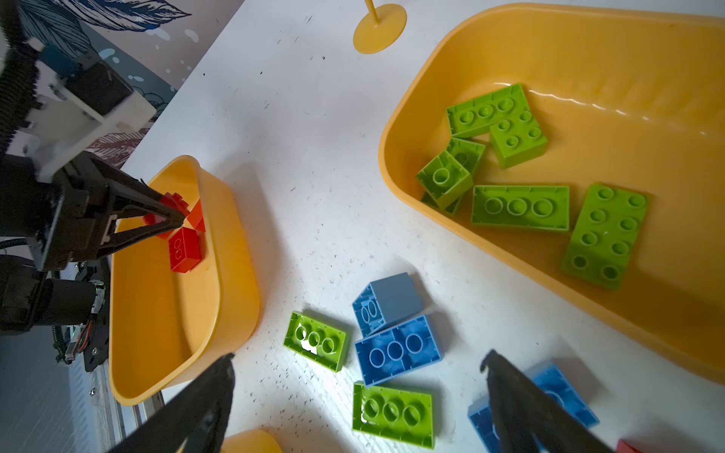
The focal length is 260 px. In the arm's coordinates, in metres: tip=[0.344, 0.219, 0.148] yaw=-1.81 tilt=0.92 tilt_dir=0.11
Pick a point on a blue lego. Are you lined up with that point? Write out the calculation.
Blue lego: pixel (401, 348)
Spot straight below the gripper: (421, 348)
Gap right in the picture: about -0.017 m
Gap up in the picture: about -0.001 m
Picture right, in the arm's axes = (cos(yaw), sin(yaw)) = (cos(-1.81), sin(-1.81)) = (-0.237, -0.972)
Picture up, in the arm's axes = (-sin(yaw), cos(yaw)) = (0.972, -0.237)
Move = gap right * picture right + gap up * picture up = -0.017 * (-0.237, -0.972) + (-0.001) * (0.972, -0.237) = (0.003, 0.017) m
New position = tip + move = (0.344, 0.219) + (0.003, 0.017) = (0.347, 0.236) m
Distance to move = sqrt(0.003^2 + 0.017^2) = 0.017 m
Lined up (within 0.02 m)? 0.017 < 0.02, so yes
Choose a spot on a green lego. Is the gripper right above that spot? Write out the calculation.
Green lego: pixel (608, 227)
Spot straight below the gripper: (421, 348)
Gap right in the picture: about 0.131 m
Gap up in the picture: about 0.071 m
Picture right, in the arm's axes = (cos(yaw), sin(yaw)) = (cos(-1.81), sin(-1.81)) = (-0.237, -0.972)
Picture up, in the arm's axes = (-sin(yaw), cos(yaw)) = (0.972, -0.237)
Move = gap right * picture right + gap up * picture up = 0.131 * (-0.237, -0.972) + 0.071 * (0.972, -0.237) = (0.038, -0.144) m
New position = tip + move = (0.344, 0.219) + (0.038, -0.144) = (0.382, 0.075) m
Distance to move = sqrt(0.038^2 + (-0.144)^2) = 0.149 m
Lined up (within 0.02 m)? 0.149 >= 0.02, so no
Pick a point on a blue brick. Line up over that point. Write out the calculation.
Blue brick: pixel (549, 379)
Spot straight below the gripper: (421, 348)
Gap right in the picture: about 0.079 m
Gap up in the picture: about -0.015 m
Picture right, in the arm's axes = (cos(yaw), sin(yaw)) = (cos(-1.81), sin(-1.81)) = (-0.237, -0.972)
Picture up, in the arm's axes = (-sin(yaw), cos(yaw)) = (0.972, -0.237)
Move = gap right * picture right + gap up * picture up = 0.079 * (-0.237, -0.972) + (-0.015) * (0.972, -0.237) = (-0.033, -0.073) m
New position = tip + move = (0.344, 0.219) + (-0.033, -0.073) = (0.311, 0.146) m
Distance to move = sqrt((-0.033)^2 + (-0.073)^2) = 0.080 m
Lined up to begin with (within 0.02 m)? 0.080 >= 0.02, so no
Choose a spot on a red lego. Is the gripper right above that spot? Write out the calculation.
Red lego: pixel (184, 252)
Spot straight below the gripper: (421, 348)
Gap right in the picture: about -0.294 m
Gap up in the picture: about 0.100 m
Picture right, in the arm's axes = (cos(yaw), sin(yaw)) = (cos(-1.81), sin(-1.81)) = (-0.237, -0.972)
Picture up, in the arm's axes = (-sin(yaw), cos(yaw)) = (0.972, -0.237)
Move = gap right * picture right + gap up * picture up = -0.294 * (-0.237, -0.972) + 0.100 * (0.972, -0.237) = (0.167, 0.262) m
New position = tip + move = (0.344, 0.219) + (0.167, 0.262) = (0.511, 0.481) m
Distance to move = sqrt(0.167^2 + 0.262^2) = 0.311 m
Lined up (within 0.02 m)? 0.311 >= 0.02, so no
